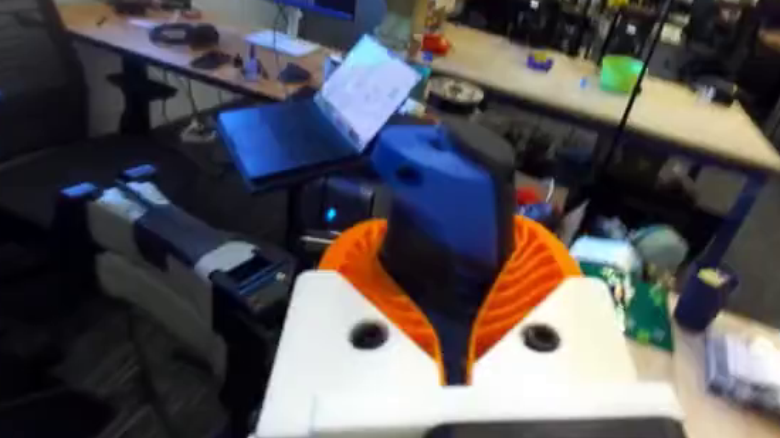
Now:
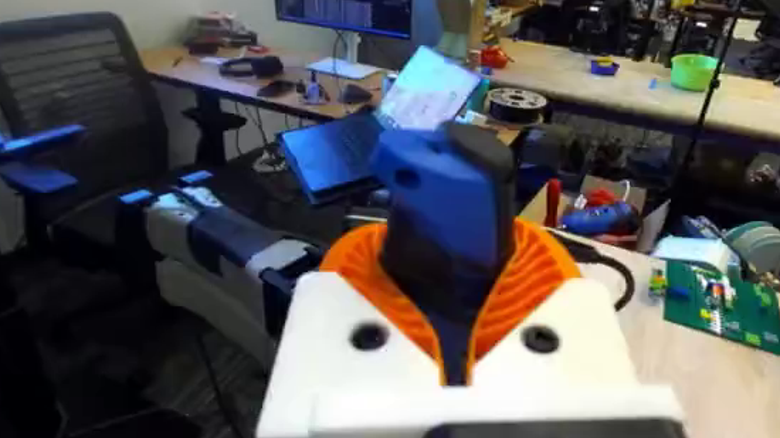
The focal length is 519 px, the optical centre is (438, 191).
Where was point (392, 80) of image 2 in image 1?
[335, 63]
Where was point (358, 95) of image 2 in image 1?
[298, 75]
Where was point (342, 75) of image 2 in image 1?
[282, 52]
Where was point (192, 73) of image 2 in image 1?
[118, 35]
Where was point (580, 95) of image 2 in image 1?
[515, 89]
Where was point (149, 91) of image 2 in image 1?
[69, 51]
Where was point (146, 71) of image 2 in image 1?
[66, 30]
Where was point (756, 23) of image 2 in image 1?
[680, 28]
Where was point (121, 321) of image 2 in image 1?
[30, 293]
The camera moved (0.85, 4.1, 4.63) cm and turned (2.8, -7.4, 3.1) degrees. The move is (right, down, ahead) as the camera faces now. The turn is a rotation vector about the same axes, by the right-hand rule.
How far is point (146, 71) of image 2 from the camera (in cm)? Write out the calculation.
Match in image 1: (66, 30)
Lens distortion: small
With the camera's turn undone = (66, 30) rotated by (-2.8, 7.4, -3.1) degrees = (157, 85)
Parallax in y = 85 - 71 = 14 px
Pixels from centre = 85 - 191 = -106 px
Depth = (focal length × move down - pixels from centre × move ahead) / parallax = (519 × 4.1 - (-106) × 4.63) / 14 = (2127.9 - (-490.78)) / 14 = 2618.68 / 14 = 187.0 cm
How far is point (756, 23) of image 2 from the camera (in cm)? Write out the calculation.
Match in image 1: (680, 28)
Lens distortion: small
With the camera's turn undone = (680, 28) rotated by (-2.8, 7.4, -3.1) degrees = (753, 30)
Parallax in y = 30 - 23 = 7 px, too small to triangulate
Depth by eye ≈ 595.1 cm
